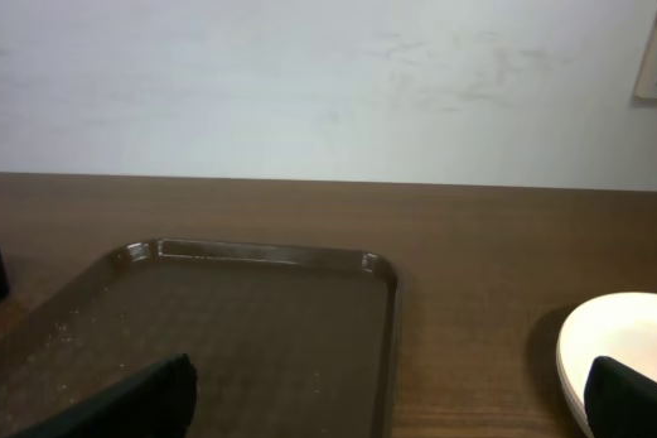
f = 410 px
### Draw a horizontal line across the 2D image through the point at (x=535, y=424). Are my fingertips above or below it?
The fingertips appear above the point at (x=535, y=424) in the 2D image.

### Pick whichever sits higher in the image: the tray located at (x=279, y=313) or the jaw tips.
The tray located at (x=279, y=313) is higher in the image.

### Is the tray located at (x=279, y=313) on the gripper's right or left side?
The tray located at (x=279, y=313) lies to the gripper's left.

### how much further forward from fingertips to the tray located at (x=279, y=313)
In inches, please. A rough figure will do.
Measured along the approach axis, the fingertips are short of the tray located at (x=279, y=313) by 9 inches.

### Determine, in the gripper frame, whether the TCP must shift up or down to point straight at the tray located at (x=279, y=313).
For pointing at the tray located at (x=279, y=313), the required vertical shift in the gripper's own frame is down.

